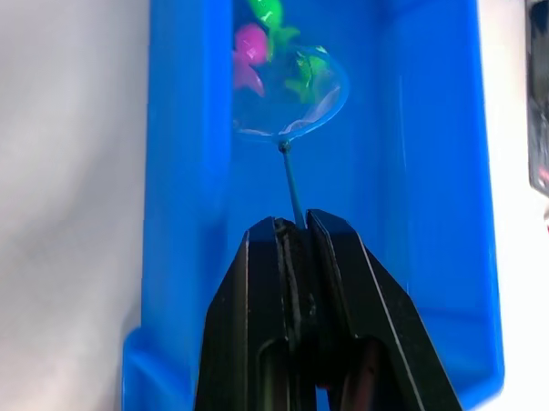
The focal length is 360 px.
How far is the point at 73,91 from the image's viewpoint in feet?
0.519

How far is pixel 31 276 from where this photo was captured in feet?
0.466

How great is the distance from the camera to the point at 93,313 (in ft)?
0.505

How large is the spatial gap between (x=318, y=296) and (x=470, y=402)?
0.189 m

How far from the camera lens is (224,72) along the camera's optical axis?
0.370 feet

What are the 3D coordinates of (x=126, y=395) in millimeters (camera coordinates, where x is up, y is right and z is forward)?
(-81, -63, 150)

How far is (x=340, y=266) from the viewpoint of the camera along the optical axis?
0.216 feet

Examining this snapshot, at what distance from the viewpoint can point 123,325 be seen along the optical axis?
160mm

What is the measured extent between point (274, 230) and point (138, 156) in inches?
4.70

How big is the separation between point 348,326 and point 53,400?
146 mm

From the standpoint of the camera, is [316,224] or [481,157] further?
[481,157]

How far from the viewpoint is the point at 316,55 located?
0.183 meters

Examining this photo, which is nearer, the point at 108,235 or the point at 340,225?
the point at 340,225

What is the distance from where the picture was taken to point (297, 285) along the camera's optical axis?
0.067 meters

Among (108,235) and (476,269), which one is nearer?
(108,235)

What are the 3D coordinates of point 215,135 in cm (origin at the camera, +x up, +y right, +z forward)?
(2.1, -1.8, 10.5)

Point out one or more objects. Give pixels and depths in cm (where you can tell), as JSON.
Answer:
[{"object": "tiny green toy fish", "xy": [310, 70], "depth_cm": 18.1}, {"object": "small blue-rimmed mesh net", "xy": [295, 96]}]

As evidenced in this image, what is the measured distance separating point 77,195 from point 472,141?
23.1 centimetres
